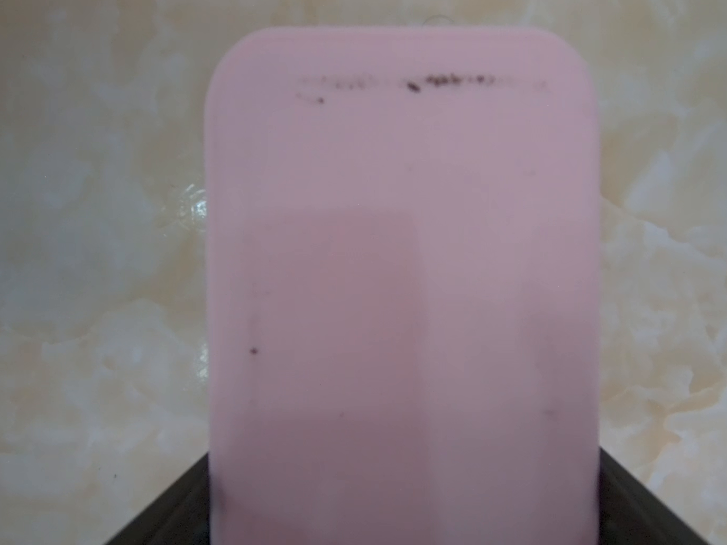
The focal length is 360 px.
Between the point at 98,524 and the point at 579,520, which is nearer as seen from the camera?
the point at 579,520

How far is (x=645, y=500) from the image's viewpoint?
0.221 ft

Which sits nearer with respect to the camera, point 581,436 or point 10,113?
point 581,436

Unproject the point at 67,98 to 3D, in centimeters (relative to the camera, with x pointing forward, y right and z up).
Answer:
(14.7, -10.9, 6.1)

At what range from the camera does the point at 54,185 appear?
0.15 m

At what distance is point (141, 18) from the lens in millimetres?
142

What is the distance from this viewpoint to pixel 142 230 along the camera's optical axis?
0.15 metres

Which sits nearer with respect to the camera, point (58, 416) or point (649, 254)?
point (649, 254)

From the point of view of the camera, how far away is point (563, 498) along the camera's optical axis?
0.222ft

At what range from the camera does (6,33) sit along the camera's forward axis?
14.9 cm

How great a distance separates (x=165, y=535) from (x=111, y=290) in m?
0.10

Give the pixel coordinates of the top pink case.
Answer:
[403,230]

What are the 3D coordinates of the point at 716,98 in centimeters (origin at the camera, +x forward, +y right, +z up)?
(11.6, 13.3, 6.2)

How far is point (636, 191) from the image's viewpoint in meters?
0.12

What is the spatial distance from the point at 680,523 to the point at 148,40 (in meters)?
0.21

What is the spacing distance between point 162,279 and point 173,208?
2.6 cm

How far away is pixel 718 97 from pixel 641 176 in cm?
4.0

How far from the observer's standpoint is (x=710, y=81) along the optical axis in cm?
11.6
